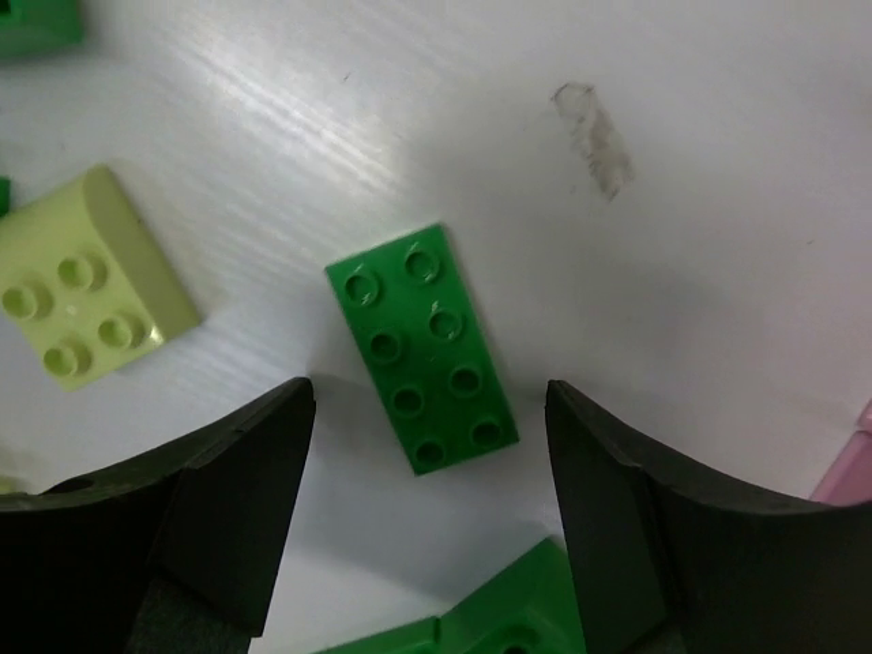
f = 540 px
> Turn the photo upside down with a half-turn. Is the lime brick at [91, 292] then to the left or right of the dark green lego at [410, 316]?
right
> Facing the same way as the lens, would the lime brick at [91, 292] be off to your right or left?
left
